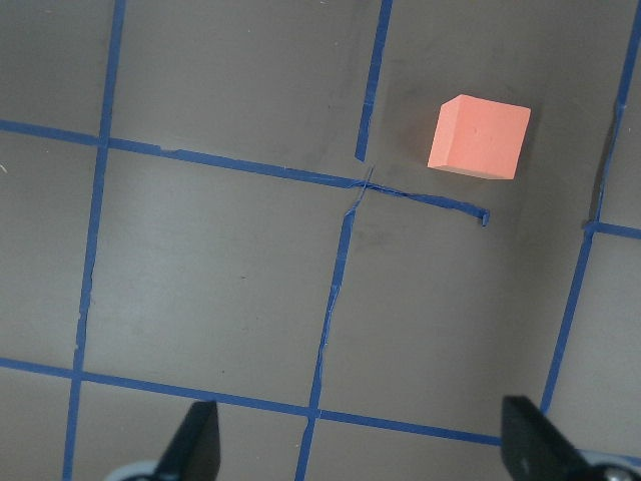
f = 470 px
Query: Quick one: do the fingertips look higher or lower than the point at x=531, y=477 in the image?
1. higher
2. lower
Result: 1. higher
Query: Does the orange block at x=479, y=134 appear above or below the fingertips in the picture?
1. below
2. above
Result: 2. above
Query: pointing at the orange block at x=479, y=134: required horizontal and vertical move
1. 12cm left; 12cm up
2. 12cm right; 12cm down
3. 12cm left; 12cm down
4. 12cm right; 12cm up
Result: 4. 12cm right; 12cm up
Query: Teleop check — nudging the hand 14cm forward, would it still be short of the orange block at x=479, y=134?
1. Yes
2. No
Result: 1. Yes
